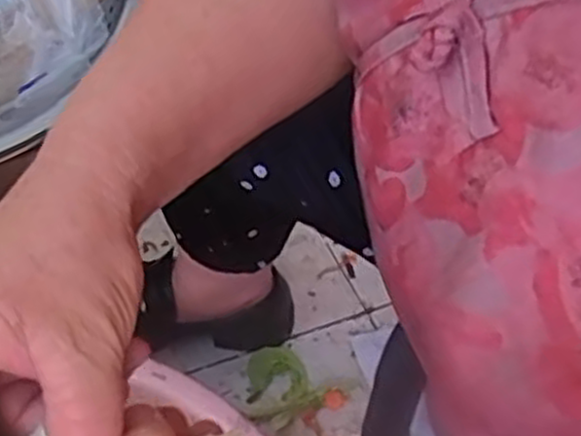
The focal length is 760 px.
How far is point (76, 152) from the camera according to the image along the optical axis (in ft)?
0.850

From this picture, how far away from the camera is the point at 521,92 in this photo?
22.3cm

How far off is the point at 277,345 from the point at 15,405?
55.5 cm

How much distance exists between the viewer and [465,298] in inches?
9.43

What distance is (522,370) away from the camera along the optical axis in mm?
227

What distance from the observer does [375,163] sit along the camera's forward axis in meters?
0.275

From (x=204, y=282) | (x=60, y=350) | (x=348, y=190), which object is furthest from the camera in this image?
(x=204, y=282)

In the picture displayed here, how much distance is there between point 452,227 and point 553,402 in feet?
0.185

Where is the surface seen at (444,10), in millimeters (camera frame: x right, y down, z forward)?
(43, -61, 243)

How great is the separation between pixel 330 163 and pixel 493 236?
0.200 m

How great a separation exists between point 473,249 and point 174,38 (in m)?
0.130

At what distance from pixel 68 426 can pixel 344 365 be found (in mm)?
605

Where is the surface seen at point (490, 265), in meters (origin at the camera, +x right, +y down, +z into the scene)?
(0.054, 0.014, 0.233)

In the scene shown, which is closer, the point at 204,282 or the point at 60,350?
the point at 60,350

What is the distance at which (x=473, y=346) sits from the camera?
239 millimetres

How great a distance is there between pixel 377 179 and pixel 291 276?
1.962 feet

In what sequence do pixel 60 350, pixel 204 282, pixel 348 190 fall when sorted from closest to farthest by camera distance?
1. pixel 60 350
2. pixel 348 190
3. pixel 204 282

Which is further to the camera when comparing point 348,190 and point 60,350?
point 348,190

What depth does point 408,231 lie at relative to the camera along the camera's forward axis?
0.263 metres

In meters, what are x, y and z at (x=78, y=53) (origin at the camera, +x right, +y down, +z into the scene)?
(-0.160, -0.125, 0.558)

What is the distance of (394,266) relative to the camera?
0.272 m

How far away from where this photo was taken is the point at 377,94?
272 mm
